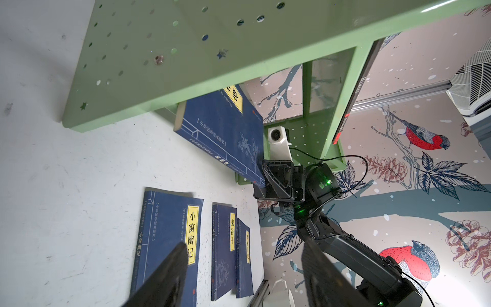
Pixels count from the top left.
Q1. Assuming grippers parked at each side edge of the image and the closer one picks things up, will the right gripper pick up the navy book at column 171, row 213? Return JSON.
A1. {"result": "no"}

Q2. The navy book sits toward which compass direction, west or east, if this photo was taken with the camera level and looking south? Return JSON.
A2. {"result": "east"}

